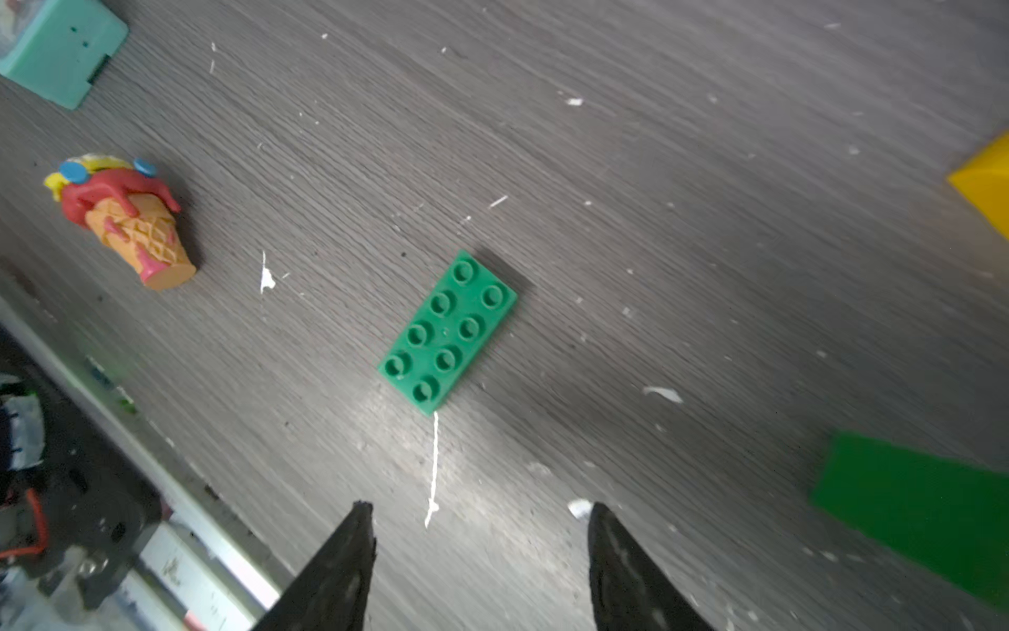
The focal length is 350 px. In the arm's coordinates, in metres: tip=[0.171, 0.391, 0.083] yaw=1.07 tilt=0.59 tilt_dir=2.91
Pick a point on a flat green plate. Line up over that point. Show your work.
Flat green plate: pixel (448, 330)
Spot straight below the gripper: (516, 453)
Gap right in the picture ≈ -0.027 m
Gap up in the picture ≈ 0.051 m
Picture right, in the arm's axes = (cos(yaw), sin(yaw)) = (cos(1.07), sin(1.07)) = (0.480, 0.877)
Picture up, in the arm's axes = (-sin(yaw), cos(yaw)) = (-0.877, 0.480)
Move = gap right × picture right + gap up × picture up = -0.027 × (0.480, 0.877) + 0.051 × (-0.877, 0.480) = (-0.058, 0.001) m
Goal = tip + move = (0.171, 0.391) + (-0.058, 0.001) = (0.113, 0.392) m
Distance to move = √((-0.058)² + 0.001²) = 0.058 m
Lined up before the move (within 0.02 m)? 0.058 ≥ 0.02, so no
